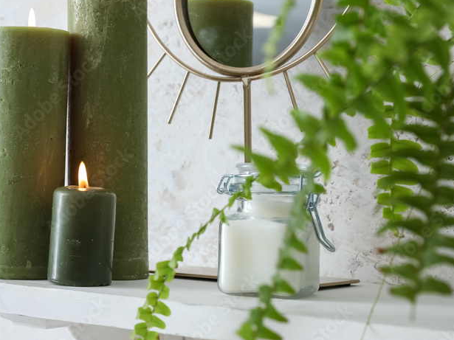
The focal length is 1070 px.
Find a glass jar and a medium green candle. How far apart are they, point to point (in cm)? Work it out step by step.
Glass jar: pixel (266, 237), depth ≈ 79.8 cm
Medium green candle: pixel (111, 102), depth ≈ 87.5 cm
Gap across the image ≈ 15.4 cm
Depth gap = 87.5 − 79.8 = 7.7 cm
Distance = √(gap across the image² + depth gap²) = √(15.4² + 7.7²) = 17.2 cm
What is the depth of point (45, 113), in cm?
86.9
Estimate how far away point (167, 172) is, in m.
1.033
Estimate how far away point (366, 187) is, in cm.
91.2
